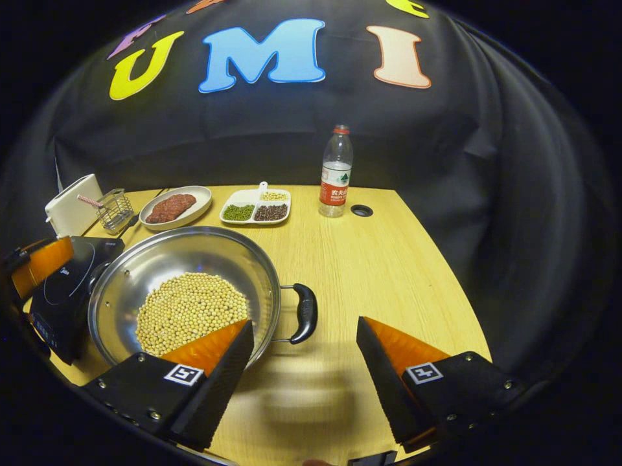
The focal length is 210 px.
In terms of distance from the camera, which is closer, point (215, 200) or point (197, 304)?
point (197, 304)

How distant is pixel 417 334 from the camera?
225 millimetres

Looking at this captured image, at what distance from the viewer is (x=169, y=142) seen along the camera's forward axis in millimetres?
479

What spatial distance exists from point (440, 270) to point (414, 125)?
0.44 metres

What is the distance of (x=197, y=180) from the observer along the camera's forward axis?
22.66 inches

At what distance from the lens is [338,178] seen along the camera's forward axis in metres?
0.41

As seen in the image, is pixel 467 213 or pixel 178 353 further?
pixel 467 213

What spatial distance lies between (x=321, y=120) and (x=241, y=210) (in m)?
0.33

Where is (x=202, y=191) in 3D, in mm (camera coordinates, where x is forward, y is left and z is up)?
(526, 307, 135)

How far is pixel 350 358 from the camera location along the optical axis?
0.20 m

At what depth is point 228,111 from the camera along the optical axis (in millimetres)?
441

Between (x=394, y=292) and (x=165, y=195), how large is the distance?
626 millimetres

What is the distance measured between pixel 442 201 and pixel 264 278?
2.082 ft

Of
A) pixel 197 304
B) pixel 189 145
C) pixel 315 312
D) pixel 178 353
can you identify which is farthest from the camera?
pixel 189 145

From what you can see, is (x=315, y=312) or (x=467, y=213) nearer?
(x=315, y=312)

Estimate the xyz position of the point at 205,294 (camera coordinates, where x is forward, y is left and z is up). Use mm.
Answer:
(260, 151, -99)

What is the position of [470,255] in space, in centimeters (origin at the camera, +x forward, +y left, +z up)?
(56.3, -54.9, -8.2)

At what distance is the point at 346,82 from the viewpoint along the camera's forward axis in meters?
0.39

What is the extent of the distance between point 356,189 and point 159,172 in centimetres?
65.1

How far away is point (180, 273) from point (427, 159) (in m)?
0.69

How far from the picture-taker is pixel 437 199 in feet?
1.96

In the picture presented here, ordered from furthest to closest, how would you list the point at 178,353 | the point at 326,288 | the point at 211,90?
1. the point at 211,90
2. the point at 326,288
3. the point at 178,353

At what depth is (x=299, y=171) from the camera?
0.57 meters
